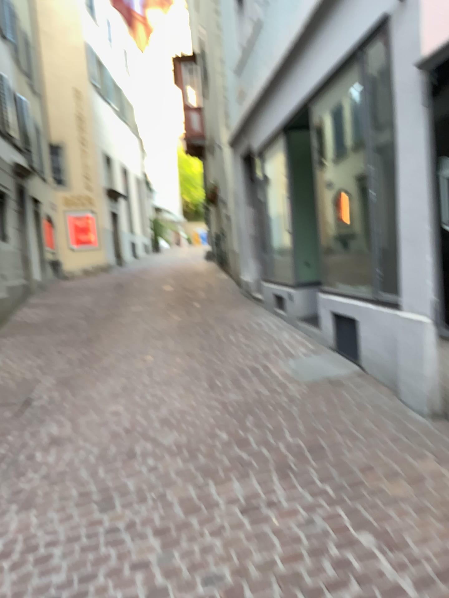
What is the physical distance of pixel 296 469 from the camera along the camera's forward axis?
2686mm

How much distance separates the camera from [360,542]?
2.03 metres

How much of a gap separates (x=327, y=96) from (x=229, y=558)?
3791mm

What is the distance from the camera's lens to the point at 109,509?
260cm

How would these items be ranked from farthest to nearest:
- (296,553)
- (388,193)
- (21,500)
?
(388,193), (21,500), (296,553)

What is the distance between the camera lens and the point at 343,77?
4012mm

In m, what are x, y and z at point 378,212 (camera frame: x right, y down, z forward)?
(1.11, -0.57, 3.59)

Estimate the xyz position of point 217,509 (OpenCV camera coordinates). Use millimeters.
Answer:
(-29, 1046, 2430)

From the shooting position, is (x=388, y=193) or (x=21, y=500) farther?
(x=388, y=193)

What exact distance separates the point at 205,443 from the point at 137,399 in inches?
47.1

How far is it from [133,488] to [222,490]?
0.52 meters

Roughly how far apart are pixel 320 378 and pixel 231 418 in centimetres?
93

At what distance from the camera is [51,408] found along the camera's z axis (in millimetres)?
4301

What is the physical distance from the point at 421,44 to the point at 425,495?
234 centimetres

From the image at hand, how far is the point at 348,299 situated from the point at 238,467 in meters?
2.05

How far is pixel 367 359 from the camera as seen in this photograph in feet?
13.1

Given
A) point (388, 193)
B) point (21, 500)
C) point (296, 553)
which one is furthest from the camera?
point (388, 193)

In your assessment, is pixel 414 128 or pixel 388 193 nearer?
pixel 414 128

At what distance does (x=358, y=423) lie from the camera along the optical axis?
3.12 m

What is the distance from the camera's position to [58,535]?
2.47 meters

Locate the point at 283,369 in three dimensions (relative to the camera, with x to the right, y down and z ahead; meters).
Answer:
(0.53, 0.68, 4.48)

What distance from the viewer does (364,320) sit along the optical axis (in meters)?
3.97
